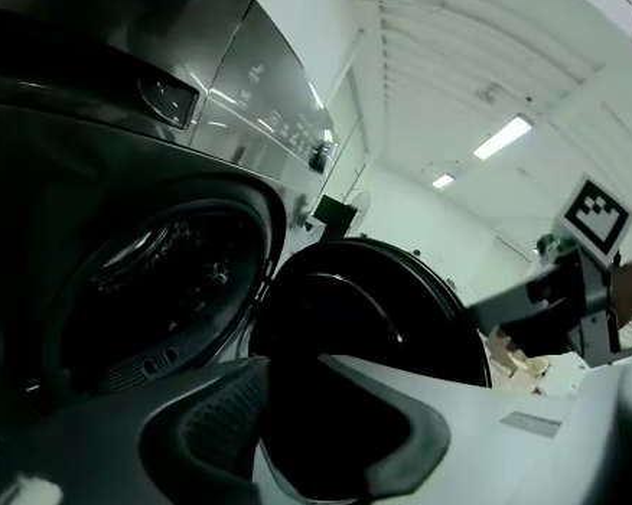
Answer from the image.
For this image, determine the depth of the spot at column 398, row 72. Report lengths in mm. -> Its depth is about 2248 millimetres.
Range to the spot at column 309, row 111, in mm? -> It's about 265 millimetres away.
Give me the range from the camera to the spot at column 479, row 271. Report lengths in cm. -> 553.5 centimetres or so.
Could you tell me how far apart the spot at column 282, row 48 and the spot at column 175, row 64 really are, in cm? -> I'd say 11.7 centimetres.
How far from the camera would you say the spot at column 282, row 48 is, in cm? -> 16.0 centimetres from the camera.
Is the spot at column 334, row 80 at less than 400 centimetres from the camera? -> Yes.
